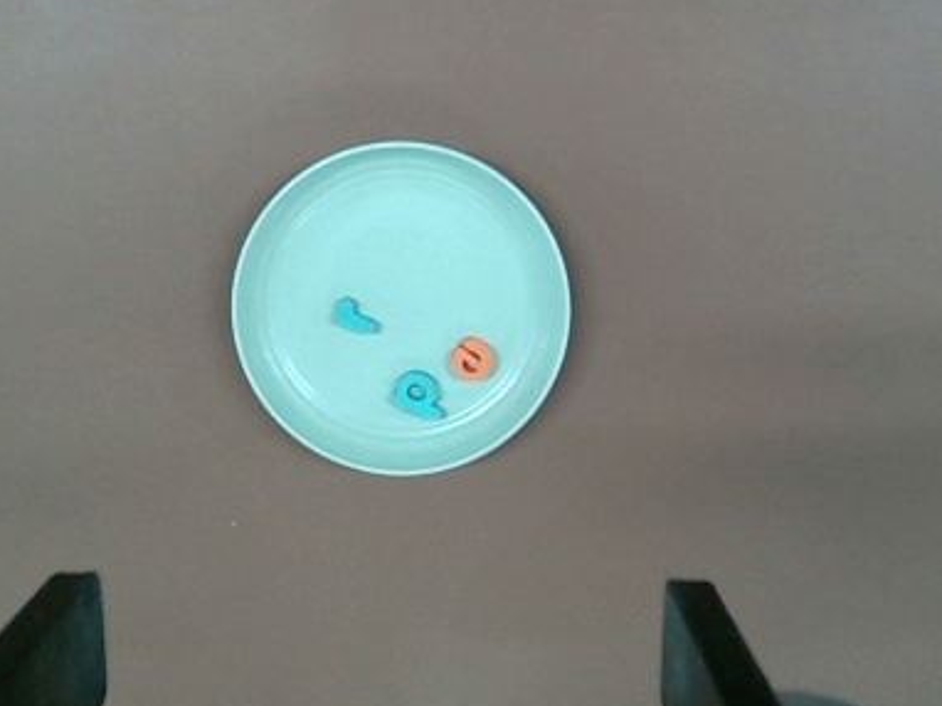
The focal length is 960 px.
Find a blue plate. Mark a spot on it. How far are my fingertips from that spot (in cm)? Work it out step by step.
Where the fingertips would meet: pixel (392, 600), depth ~ 16.4 cm
Blue plate: pixel (403, 285), depth ~ 57.8 cm
Ahead = object depth - fingertip depth = 57.8 - 16.4 = 41.4 cm
Right of the fingertips ~ -2.1 cm
Down from the fingertips ~ -4.0 cm
Total distance = sqrt(ahead**2 + right**2 + down**2) = sqrt(41.4**2 + (-2.1)**2 + (-4.0)**2) = 41.6 cm
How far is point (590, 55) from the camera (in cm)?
56.4
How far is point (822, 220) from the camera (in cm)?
57.3
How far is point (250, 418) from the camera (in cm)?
59.8
